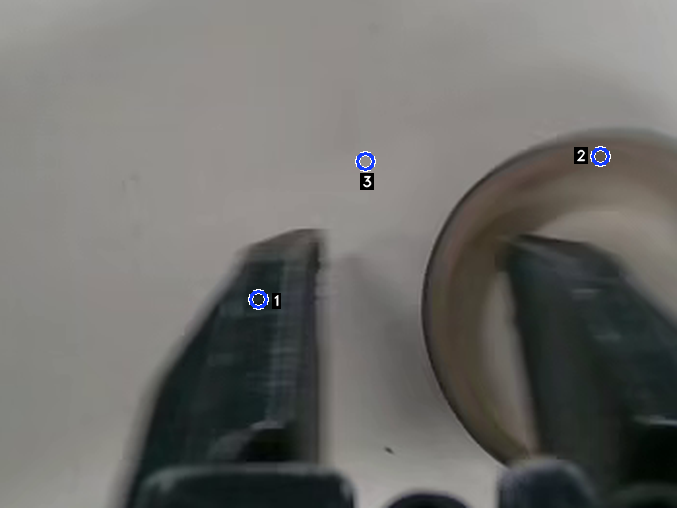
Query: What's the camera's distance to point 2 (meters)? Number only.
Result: 0.117
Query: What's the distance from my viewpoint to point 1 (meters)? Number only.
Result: 0.093
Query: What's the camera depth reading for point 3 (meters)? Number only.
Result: 0.119
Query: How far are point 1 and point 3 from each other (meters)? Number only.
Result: 0.036
